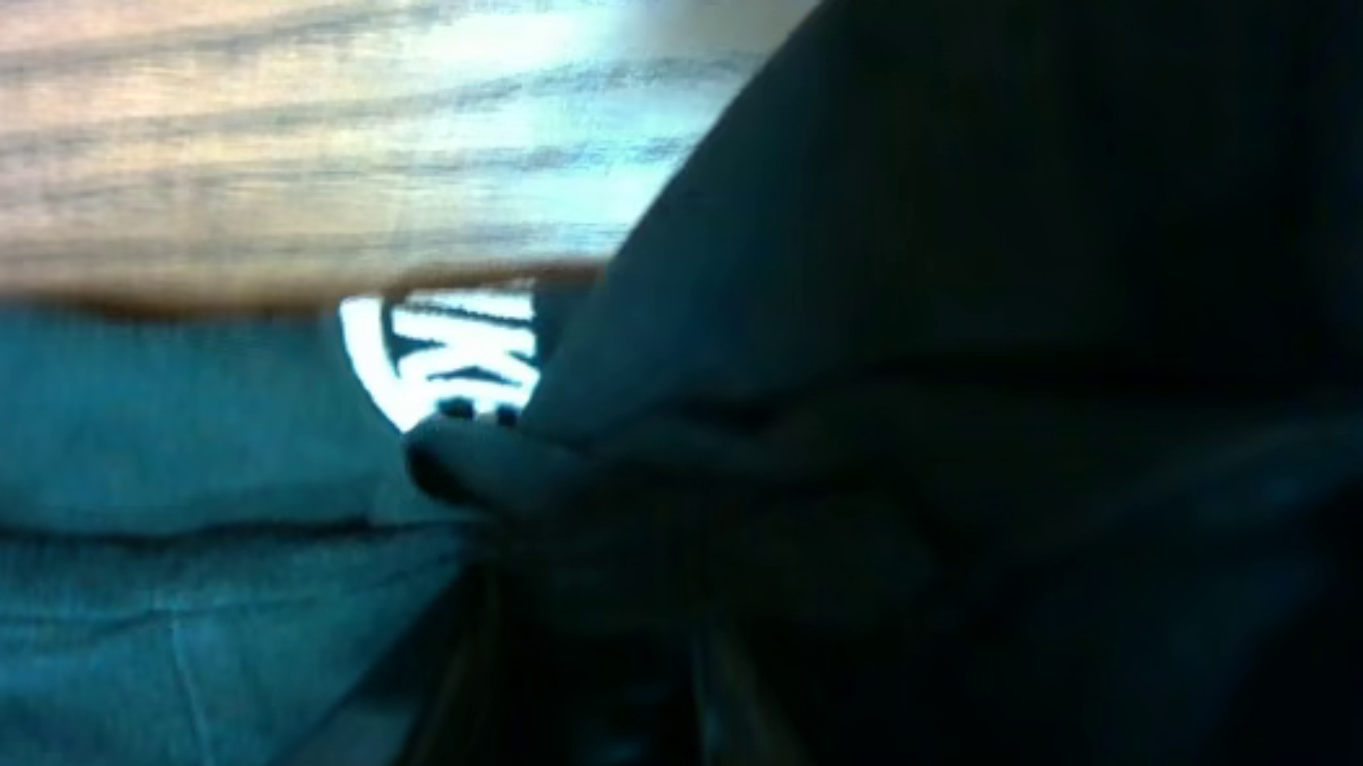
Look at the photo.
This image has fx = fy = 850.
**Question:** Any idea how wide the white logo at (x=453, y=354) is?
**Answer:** roughly 1.3 cm

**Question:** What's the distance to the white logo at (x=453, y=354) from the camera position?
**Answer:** roughly 10.0 cm

